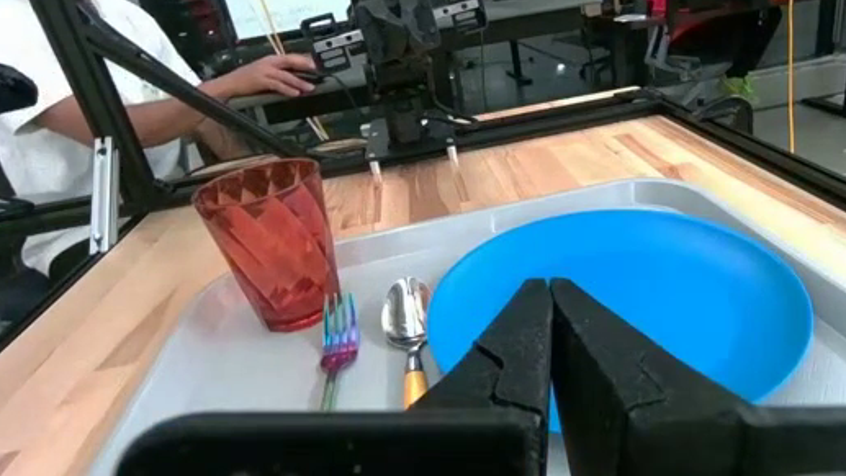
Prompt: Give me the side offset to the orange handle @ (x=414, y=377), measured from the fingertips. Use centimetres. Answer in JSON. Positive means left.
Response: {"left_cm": 6.6}

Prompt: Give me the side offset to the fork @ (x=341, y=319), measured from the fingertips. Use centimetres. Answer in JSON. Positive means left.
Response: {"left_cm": 13.1}

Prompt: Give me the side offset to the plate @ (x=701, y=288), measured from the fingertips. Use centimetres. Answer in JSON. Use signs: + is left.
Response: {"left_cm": -12.8}

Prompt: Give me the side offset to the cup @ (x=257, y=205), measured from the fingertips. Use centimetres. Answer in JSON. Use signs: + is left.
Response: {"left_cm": 17.1}

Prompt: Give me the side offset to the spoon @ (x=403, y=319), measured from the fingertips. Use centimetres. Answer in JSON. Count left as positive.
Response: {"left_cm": 8.1}

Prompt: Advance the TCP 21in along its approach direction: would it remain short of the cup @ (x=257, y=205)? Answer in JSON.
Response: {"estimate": false}

